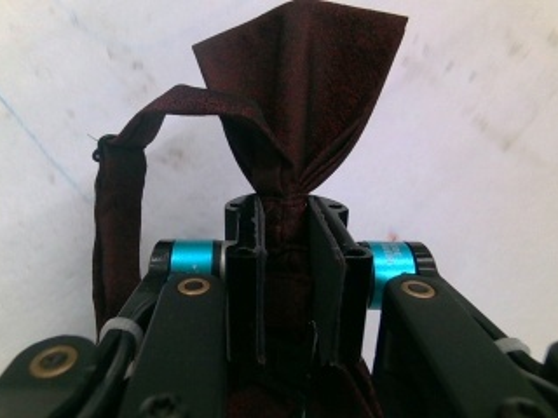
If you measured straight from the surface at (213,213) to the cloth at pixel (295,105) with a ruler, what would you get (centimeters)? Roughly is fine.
About 9 centimeters
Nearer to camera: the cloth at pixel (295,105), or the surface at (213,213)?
The cloth at pixel (295,105)
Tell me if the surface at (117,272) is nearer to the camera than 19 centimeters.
Yes
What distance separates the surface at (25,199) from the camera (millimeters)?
About 148 millimeters
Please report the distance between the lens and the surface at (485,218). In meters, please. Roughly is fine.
About 0.19 meters
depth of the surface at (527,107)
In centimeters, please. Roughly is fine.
About 23 centimeters
